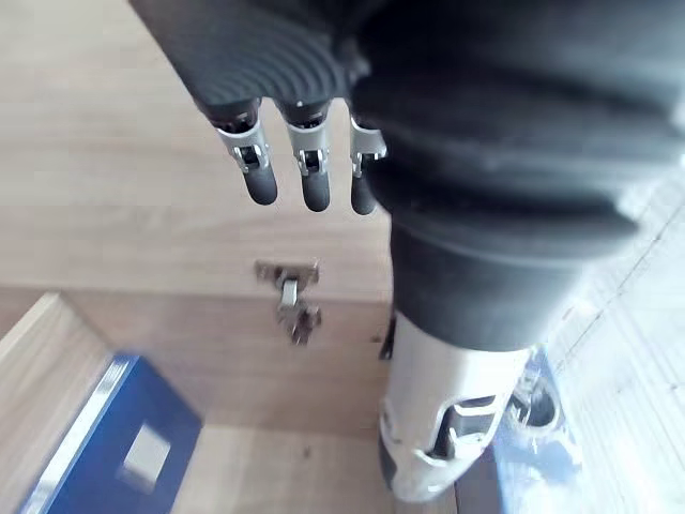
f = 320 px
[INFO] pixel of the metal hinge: (288, 299)
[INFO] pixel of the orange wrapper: no orange wrapper in view
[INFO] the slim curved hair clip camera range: not in the image
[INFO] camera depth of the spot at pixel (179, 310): 32 centimeters
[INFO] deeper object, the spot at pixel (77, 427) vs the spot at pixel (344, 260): the spot at pixel (77, 427)
